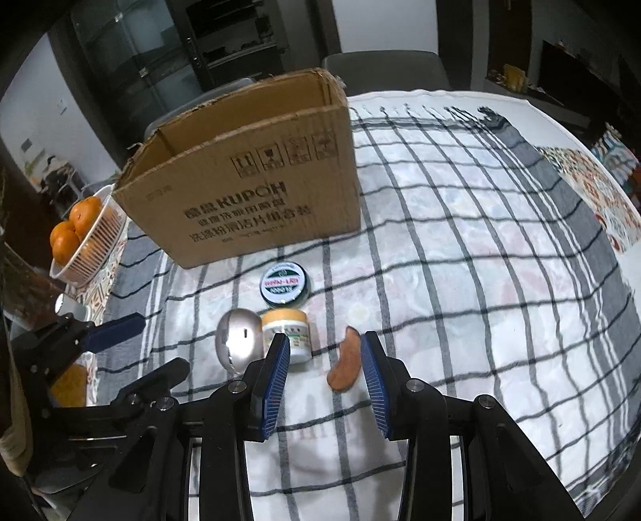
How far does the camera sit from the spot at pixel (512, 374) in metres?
0.162 m, roughly.
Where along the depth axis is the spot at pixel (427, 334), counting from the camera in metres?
Maybe 0.201 m.
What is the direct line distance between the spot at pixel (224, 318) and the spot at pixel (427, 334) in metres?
Somewhere around 0.184 m.
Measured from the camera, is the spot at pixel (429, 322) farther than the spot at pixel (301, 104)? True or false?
False
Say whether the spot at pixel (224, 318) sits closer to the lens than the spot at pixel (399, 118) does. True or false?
True
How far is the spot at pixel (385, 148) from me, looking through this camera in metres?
0.344 m from the camera.
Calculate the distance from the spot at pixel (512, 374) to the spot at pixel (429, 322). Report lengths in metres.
Just about 0.100 m.
